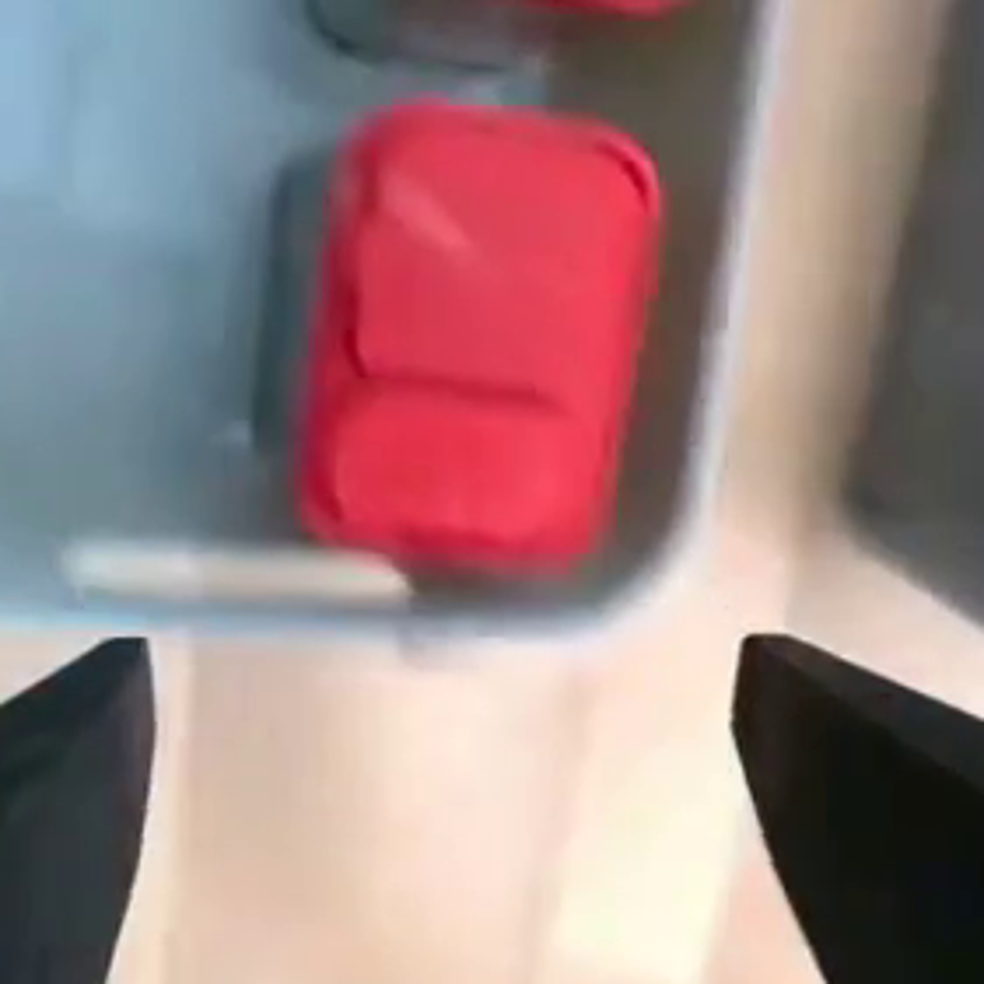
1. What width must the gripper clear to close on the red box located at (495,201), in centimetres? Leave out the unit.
4.8
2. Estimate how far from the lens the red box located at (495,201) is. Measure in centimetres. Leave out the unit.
16.2
